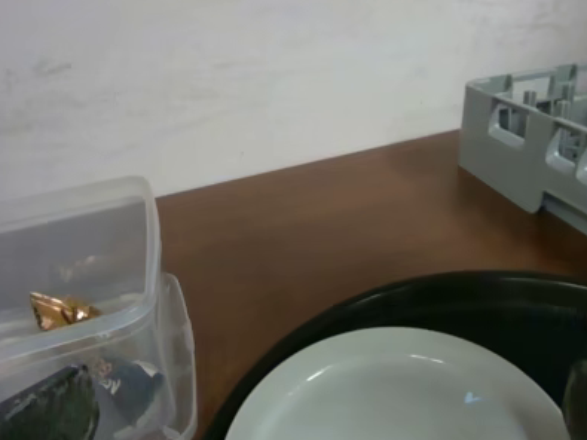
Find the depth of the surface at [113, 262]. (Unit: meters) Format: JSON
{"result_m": 0.425}
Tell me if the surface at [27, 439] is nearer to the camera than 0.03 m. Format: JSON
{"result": false}
